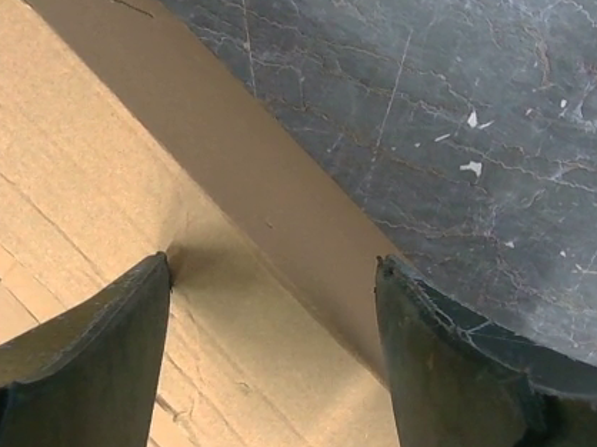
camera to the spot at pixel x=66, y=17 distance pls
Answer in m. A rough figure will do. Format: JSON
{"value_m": 0.15}
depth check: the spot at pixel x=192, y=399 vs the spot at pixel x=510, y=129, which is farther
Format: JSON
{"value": "spot at pixel x=510, y=129"}
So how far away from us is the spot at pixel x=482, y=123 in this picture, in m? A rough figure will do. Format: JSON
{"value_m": 0.29}
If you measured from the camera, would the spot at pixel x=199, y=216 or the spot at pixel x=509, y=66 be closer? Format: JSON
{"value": "spot at pixel x=199, y=216"}
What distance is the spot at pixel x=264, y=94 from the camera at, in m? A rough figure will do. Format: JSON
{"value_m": 0.31}
